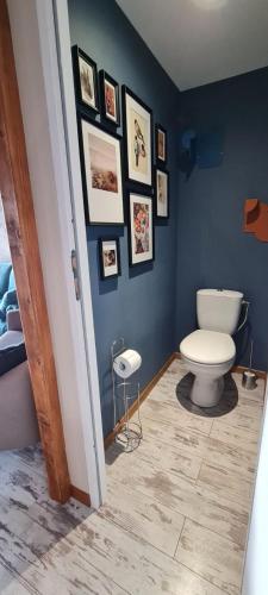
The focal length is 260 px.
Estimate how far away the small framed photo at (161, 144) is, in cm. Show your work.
Edge pixels: (160, 125), (161, 163)
True size ≈ 25.2 cm
Apparent size = √((161 − 160)² + (163 − 125)²) = 38 px
Depth = focal length × true size / apparent size = 260 × 25.2 / 38 = 172.4 cm
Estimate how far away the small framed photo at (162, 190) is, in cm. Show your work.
Edge pixels: (161, 170), (161, 218)
True size ≈ 34.7 cm
Apparent size = 218 − 170 = 48 px
Depth = focal length × true size / apparent size = 260 × 34.7 / 48 = 188.0 cm
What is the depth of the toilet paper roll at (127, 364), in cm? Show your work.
Edge pixels: (115, 374), (139, 353)
True size ≈ 17.0 cm
Apparent size = √((139 − 115)² + (374 − 353)²) = 32 px
Depth = focal length × true size / apparent size = 260 × 17.0 / 32 = 138.1 cm
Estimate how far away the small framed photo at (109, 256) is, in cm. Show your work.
Edge pixels: (108, 239), (110, 278)
True size ≈ 19.7 cm
Apparent size = √((110 − 108)² + (278 − 239)²) = 39 px
Depth = focal length × true size / apparent size = 260 × 19.7 / 39 = 131.3 cm
